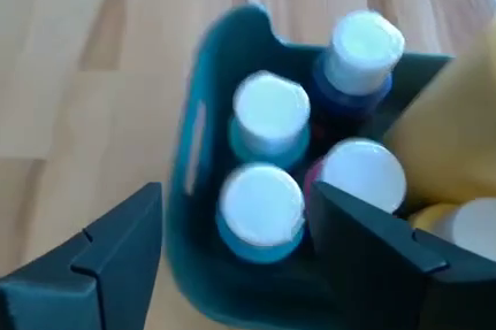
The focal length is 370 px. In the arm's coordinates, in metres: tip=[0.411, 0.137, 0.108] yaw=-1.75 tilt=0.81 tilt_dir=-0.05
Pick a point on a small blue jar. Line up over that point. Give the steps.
Small blue jar: pixel (262, 209)
Going straight down, the gripper lands at: (245, 208)
Gap right in the picture ≈ 0.005 m
Gap up in the picture ≈ 0.000 m
Picture right, in the arm's axes = (cos(yaw), sin(yaw)) = (cos(-1.75), sin(-1.75)) = (-0.178, -0.984)
Picture up, in the arm's axes = (-sin(yaw), cos(yaw)) = (0.984, -0.178)
Move = gap right × picture right + gap up × picture up = 0.005 × (-0.178, -0.984) + 0.000 × (0.984, -0.178) = (-0.001, -0.005) m
Goal = tip + move = (0.411, 0.137) + (-0.001, -0.005) = (0.410, 0.132) m
Length of the move = √((-0.001)² + (-0.005)²) = 0.005 m
Lined up already (within 0.02 m)? 0.005 < 0.02, so yes
